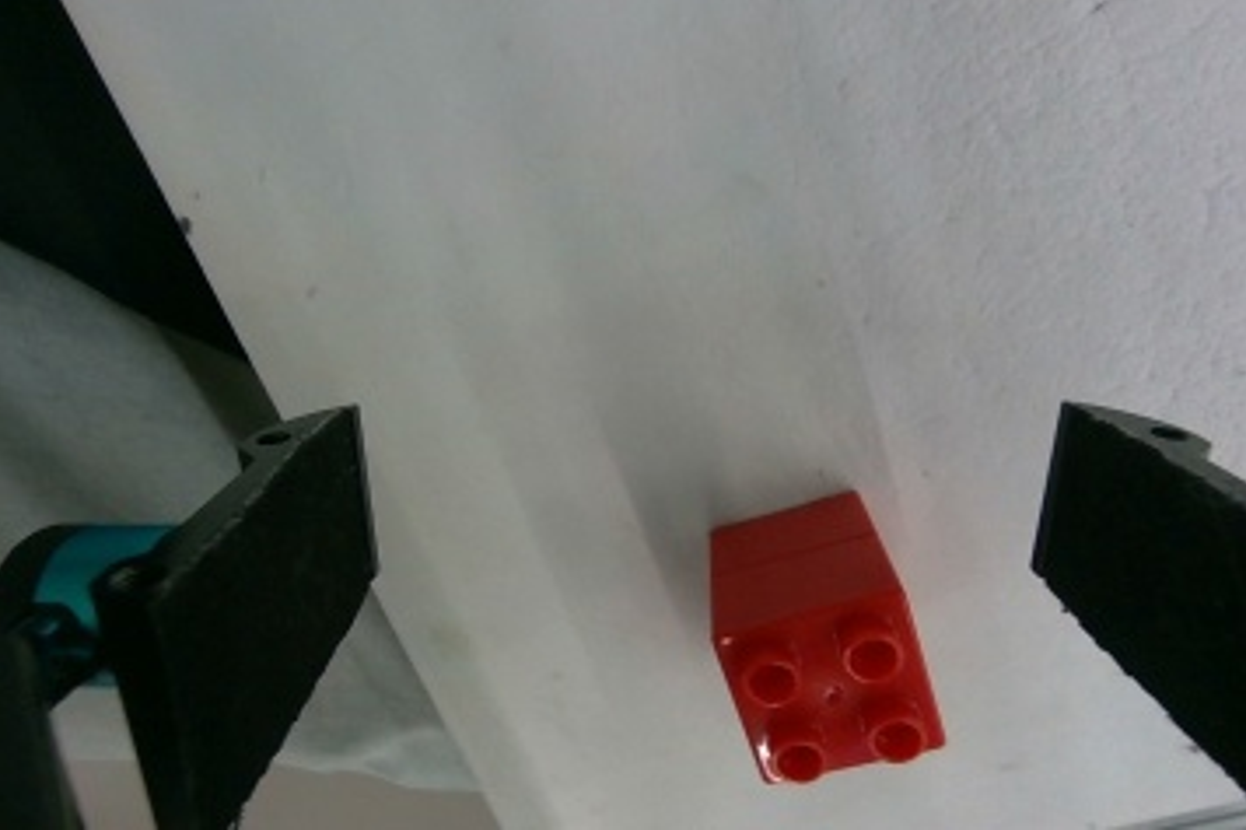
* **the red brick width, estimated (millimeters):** 31
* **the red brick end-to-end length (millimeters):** 47
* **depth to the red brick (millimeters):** 121
